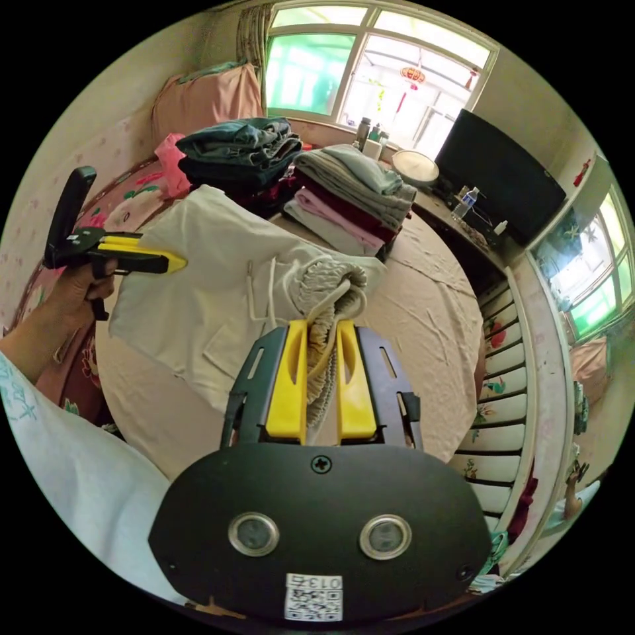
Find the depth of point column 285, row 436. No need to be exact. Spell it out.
fifty-nine millimetres

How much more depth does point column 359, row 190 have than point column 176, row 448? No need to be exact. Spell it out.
one hundred sixty-four millimetres

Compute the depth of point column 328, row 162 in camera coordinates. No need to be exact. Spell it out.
three hundred eighty-nine millimetres

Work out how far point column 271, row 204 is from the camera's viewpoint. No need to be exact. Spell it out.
five hundred eleven millimetres

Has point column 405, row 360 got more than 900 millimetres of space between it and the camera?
nope

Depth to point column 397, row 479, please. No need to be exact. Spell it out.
thirty-nine millimetres

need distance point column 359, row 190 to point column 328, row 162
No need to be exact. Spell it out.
one hundred twenty millimetres

